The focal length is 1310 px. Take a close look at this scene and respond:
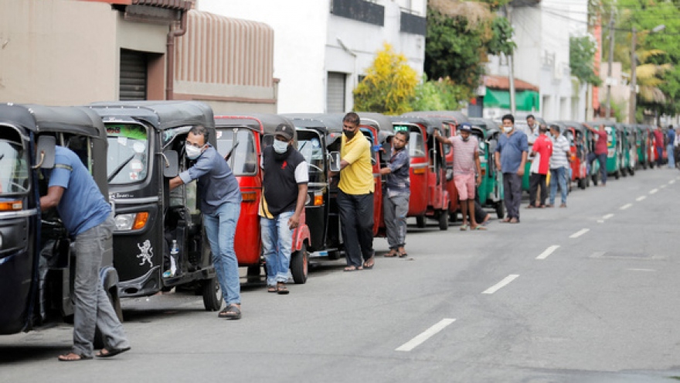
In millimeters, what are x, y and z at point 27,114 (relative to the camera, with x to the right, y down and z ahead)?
(-2374, -581, 9961)

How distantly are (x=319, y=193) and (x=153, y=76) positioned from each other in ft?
27.6

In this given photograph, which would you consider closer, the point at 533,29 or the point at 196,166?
the point at 196,166

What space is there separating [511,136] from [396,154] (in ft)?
23.1

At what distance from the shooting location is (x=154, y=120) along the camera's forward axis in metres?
12.6

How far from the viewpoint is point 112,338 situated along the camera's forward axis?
10328 millimetres

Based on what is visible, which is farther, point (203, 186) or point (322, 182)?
point (322, 182)

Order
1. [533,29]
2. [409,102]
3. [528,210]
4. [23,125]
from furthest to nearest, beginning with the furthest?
[533,29]
[409,102]
[528,210]
[23,125]

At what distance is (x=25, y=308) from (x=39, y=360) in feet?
2.24

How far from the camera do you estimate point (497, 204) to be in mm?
27578

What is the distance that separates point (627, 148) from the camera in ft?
173

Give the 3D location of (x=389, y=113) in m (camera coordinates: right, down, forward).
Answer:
(1.35, -2.12, 35.62)

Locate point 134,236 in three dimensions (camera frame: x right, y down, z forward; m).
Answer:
(-1.91, 0.42, 12.23)

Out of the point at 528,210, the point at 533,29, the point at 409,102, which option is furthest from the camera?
the point at 533,29

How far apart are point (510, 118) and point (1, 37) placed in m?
10.00

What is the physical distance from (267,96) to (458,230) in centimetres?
742

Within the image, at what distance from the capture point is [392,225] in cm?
1923

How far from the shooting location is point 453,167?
24.4 m

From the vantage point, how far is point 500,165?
25.7 meters

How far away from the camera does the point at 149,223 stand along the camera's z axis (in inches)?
487

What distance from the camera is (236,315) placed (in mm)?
12703

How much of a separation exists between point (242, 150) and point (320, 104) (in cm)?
1814

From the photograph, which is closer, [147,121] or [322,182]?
[147,121]
